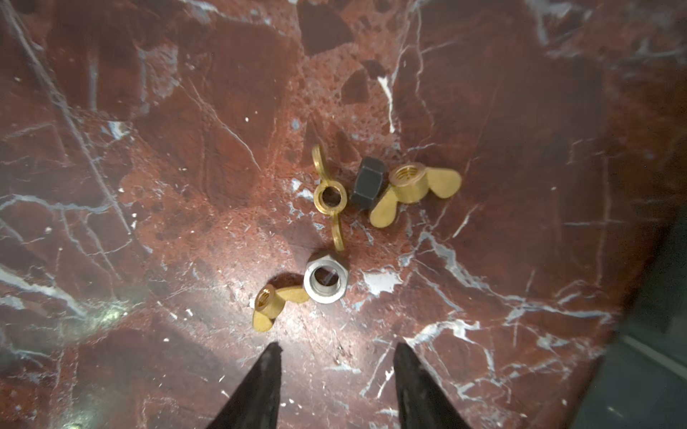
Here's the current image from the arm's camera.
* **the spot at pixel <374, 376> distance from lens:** 147 mm
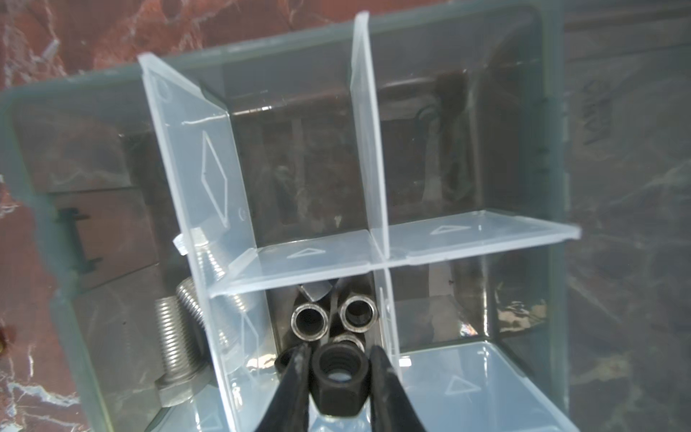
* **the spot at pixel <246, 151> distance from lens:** 130 mm
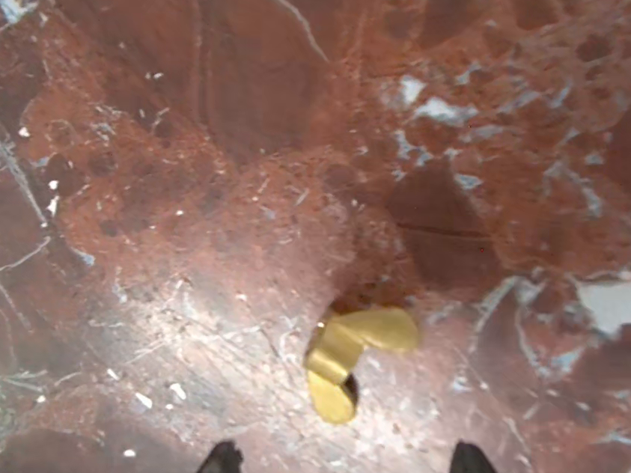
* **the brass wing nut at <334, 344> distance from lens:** 126 mm
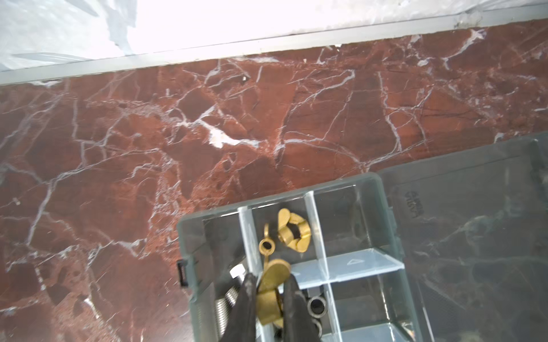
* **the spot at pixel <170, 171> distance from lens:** 243 mm
